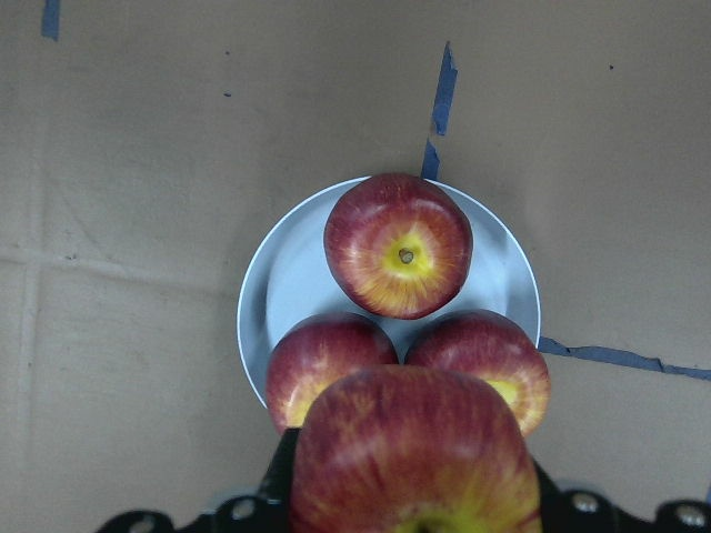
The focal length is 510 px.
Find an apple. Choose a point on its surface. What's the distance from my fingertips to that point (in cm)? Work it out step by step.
Where the fingertips would meet: pixel (397, 455), depth: about 16.0 cm
Apple: pixel (398, 239), depth: about 24.8 cm
Forward = object depth - fingertip depth = 24.8 - 16.0 = 8.8 cm
Right of the fingertips: about 0.7 cm
Down from the fingertips: about -7.1 cm
Straight-line distance = sqrt(forward^2 + right^2 + down^2) = sqrt(8.8^2 + 0.7^2 + (-7.1)^2) = 11.3 cm
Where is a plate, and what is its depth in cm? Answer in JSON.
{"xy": [290, 285], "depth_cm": 32.1}
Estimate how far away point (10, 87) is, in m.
0.305
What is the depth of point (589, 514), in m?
0.106
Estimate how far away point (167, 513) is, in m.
0.355
